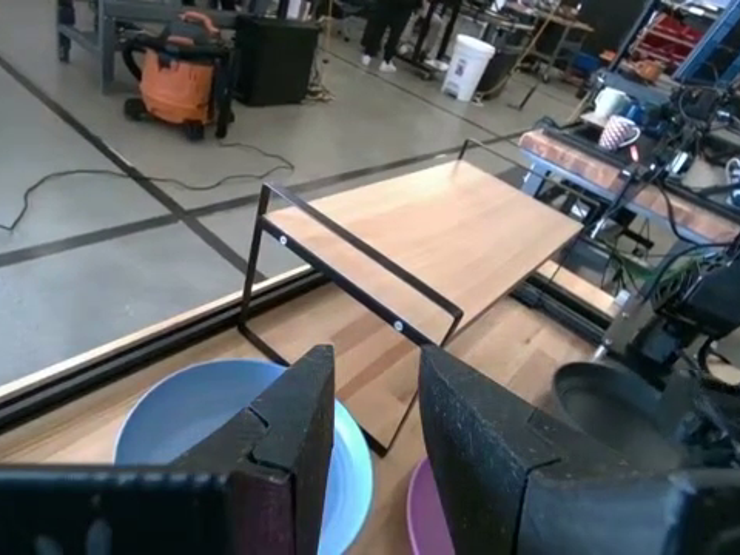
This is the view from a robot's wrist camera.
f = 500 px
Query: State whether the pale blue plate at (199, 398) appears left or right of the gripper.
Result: left
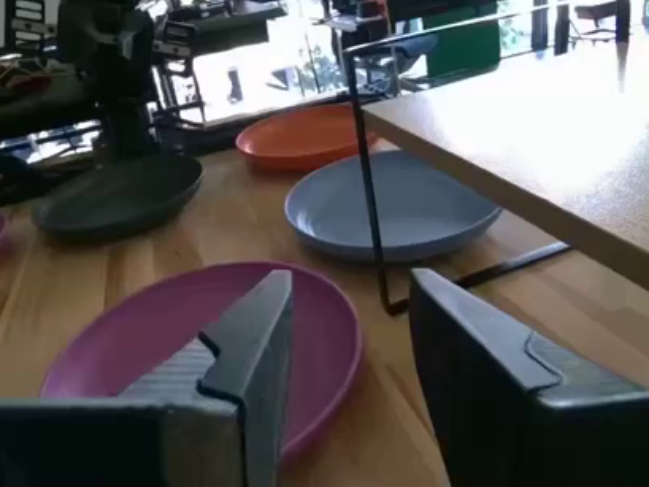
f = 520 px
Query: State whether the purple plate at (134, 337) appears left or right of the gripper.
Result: left
